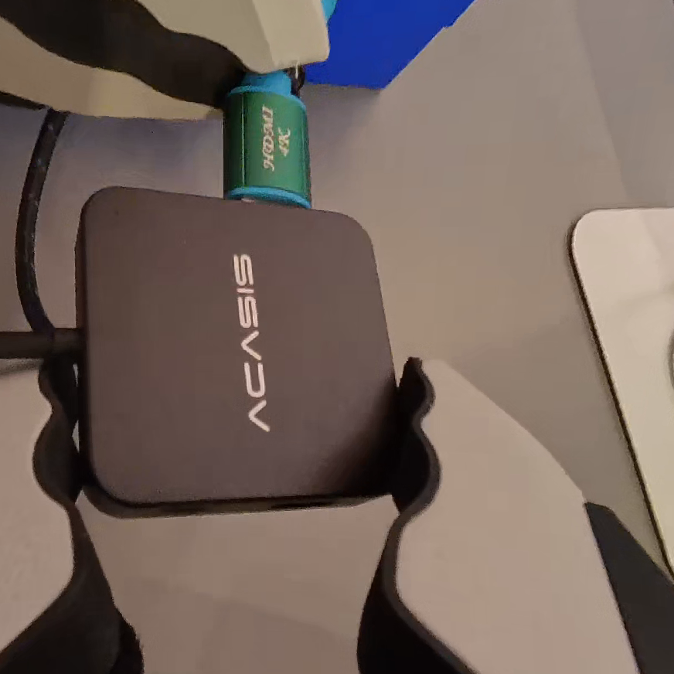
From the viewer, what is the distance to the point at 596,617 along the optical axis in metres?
0.07

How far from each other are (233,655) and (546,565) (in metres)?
0.19

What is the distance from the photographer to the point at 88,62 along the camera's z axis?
0.426ft

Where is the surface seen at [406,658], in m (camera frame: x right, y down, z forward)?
(0.007, 0.036, 0.068)

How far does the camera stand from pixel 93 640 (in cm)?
6.8

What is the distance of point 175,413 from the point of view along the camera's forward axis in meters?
0.10

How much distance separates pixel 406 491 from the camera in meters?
0.10

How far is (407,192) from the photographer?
0.35 m

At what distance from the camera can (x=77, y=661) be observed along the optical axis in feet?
0.21

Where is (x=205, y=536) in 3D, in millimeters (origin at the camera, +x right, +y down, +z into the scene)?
(-55, 82, 243)

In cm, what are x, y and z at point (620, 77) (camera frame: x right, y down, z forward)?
(17.9, -16.7, 47.1)

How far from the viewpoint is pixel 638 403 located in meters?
0.38

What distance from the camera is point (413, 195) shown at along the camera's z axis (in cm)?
35.5
